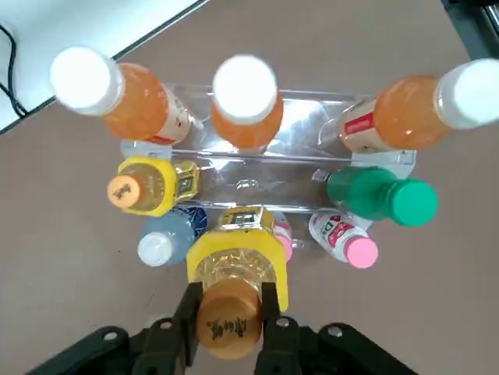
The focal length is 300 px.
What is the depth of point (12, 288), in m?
0.583
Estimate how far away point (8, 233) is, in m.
0.575
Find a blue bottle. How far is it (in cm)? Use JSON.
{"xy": [168, 234], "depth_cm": 36.8}
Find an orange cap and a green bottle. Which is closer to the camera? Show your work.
Orange cap: at (229, 314), depth ≈ 12.6 cm
Green bottle: at (369, 191), depth ≈ 34.3 cm
Depths: 12.6 < 34.3
Closer to the camera: orange cap
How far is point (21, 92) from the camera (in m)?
0.556
